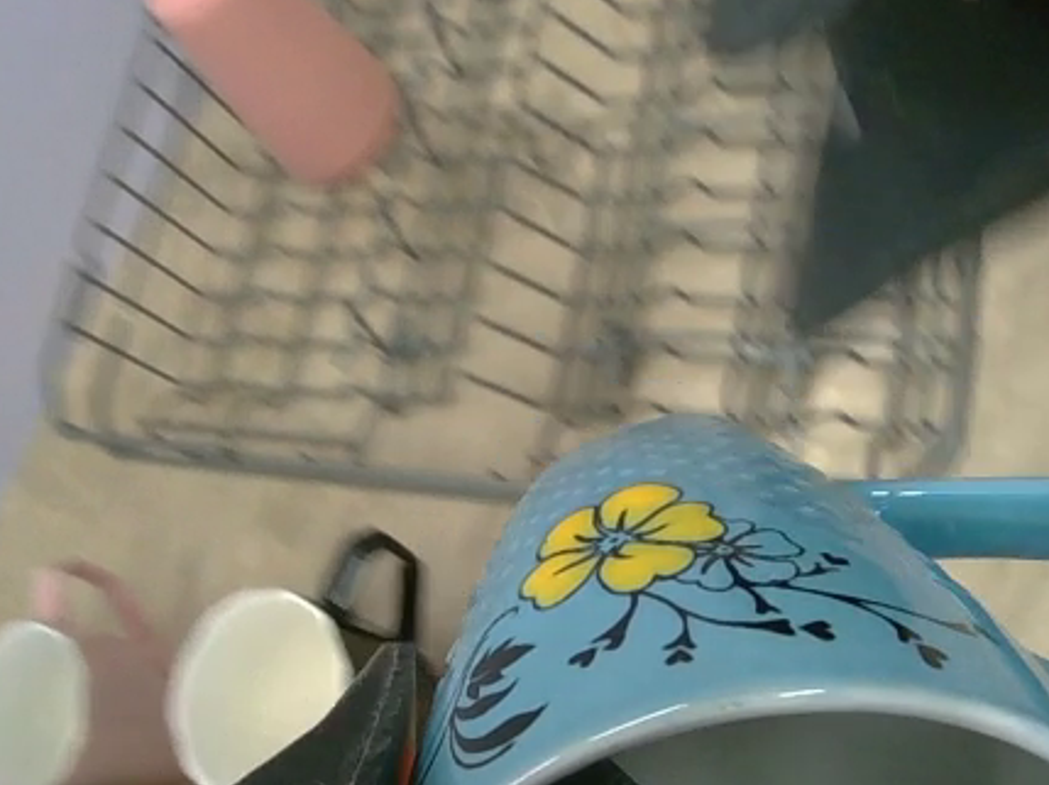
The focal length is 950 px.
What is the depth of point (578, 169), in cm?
50.8
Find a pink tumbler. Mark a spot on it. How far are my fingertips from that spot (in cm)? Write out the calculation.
Where the fingertips would meet: at (460, 670), depth: about 14.8 cm
Pink tumbler: at (287, 67), depth: about 49.5 cm
Forward = object depth - fingertip depth = 49.5 - 14.8 = 34.7 cm
Right of the fingertips: about -11.0 cm
Down from the fingertips: about -25.6 cm
Total distance = sqrt(forward^2 + right^2 + down^2) = sqrt(34.7^2 + (-11.0)^2 + (-25.6)^2) = 44.5 cm
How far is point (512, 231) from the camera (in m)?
0.515
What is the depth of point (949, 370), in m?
0.406
